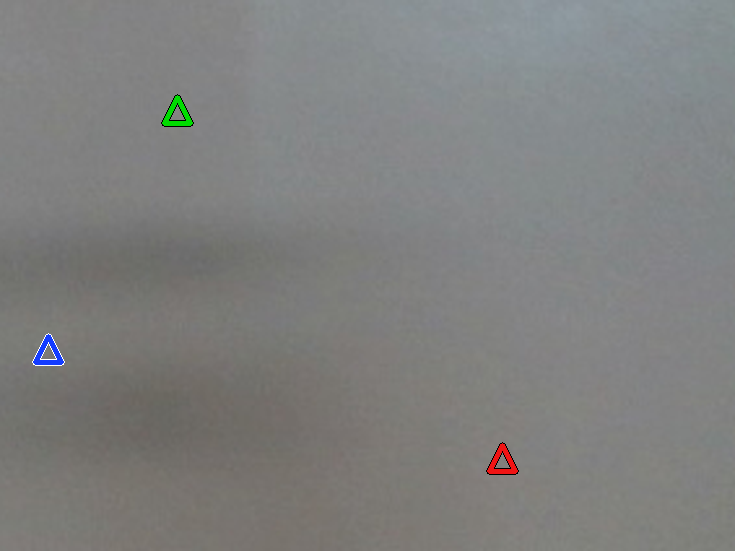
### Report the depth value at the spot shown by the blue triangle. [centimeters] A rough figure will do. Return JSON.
{"answer_cm": 55}

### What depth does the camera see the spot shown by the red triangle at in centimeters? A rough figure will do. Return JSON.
{"answer_cm": 57}

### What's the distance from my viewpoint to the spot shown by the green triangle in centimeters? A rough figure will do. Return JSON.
{"answer_cm": 53}

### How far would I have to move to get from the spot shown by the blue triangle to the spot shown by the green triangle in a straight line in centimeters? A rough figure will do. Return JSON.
{"answer_cm": 15}

